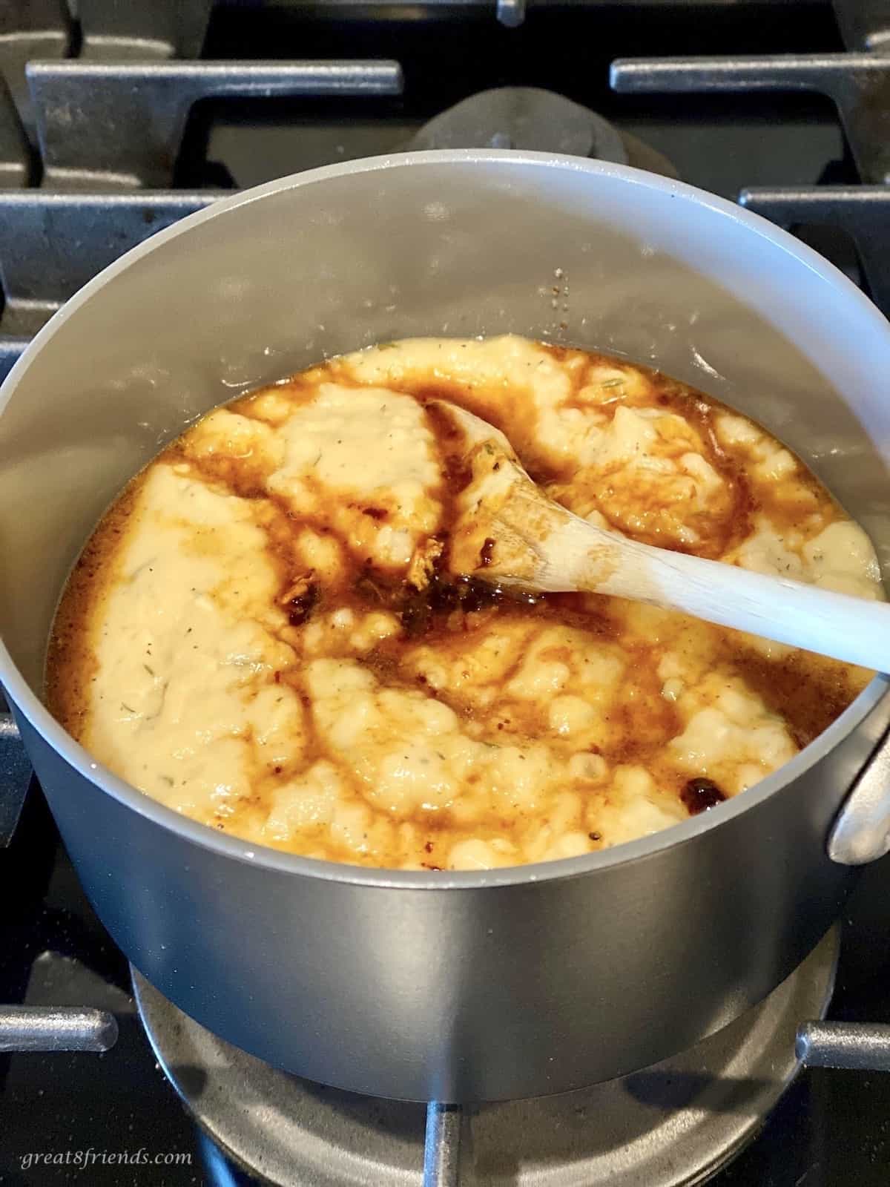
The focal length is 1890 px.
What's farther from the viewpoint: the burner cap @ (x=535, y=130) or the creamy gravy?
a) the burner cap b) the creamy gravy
a)
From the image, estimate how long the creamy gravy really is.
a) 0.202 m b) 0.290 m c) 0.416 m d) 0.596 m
a)
